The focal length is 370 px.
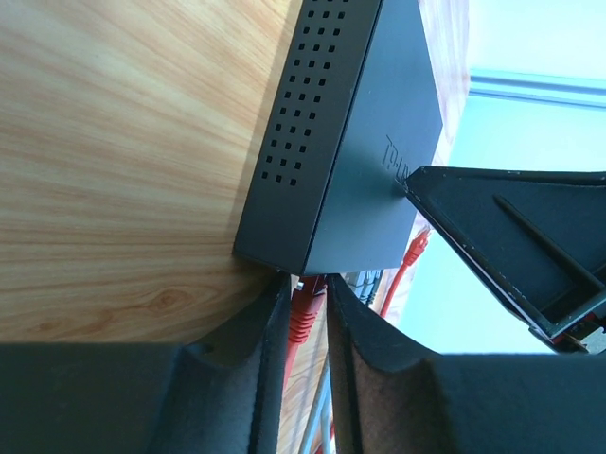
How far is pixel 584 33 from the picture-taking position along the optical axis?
37.6cm

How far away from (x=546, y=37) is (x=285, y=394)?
0.450 m

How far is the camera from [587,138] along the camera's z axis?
0.499m

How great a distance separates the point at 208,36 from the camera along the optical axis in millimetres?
83

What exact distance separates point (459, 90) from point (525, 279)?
0.365 meters

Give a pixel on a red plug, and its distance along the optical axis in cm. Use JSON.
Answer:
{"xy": [305, 317], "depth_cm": 14.0}

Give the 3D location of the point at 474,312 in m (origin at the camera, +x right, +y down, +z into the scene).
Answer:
(0.243, 0.122, 0.540)

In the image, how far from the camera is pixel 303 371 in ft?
0.680

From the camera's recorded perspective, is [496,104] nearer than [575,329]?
No

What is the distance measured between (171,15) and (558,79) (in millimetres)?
567

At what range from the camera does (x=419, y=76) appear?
0.503 feet

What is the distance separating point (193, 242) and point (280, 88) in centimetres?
5.3

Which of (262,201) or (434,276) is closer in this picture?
(262,201)

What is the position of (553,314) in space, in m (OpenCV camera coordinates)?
(0.089, 0.031, 0.133)

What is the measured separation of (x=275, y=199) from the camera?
0.109 metres

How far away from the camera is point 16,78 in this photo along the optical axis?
0.176ft

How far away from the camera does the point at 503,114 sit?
0.541 m

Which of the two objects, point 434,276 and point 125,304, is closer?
point 125,304
